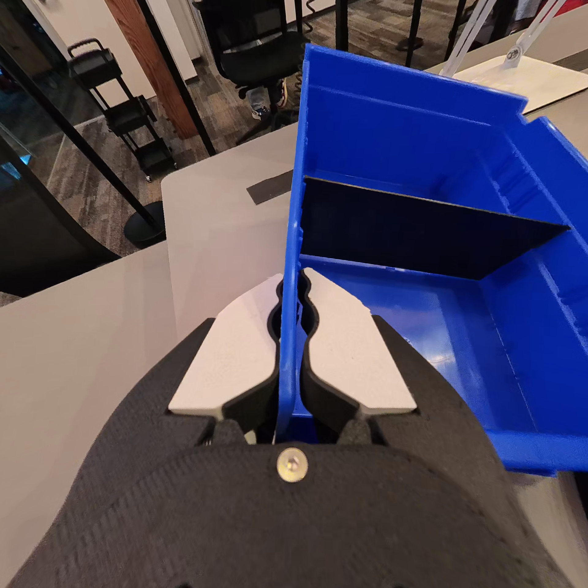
Depth order question: does the cart at [127, 117] come after the office chair at [261, 57] going away from the camera? (Y/N)
Answer:
Y
distance from camera to the black divider at [413, 235]?
Answer:
About 18.9 cm.
How far is the empty blue bin at [413, 318] from where the picture was taken?
Answer:
The camera is 20.4 cm from the empty blue bin at [413, 318].
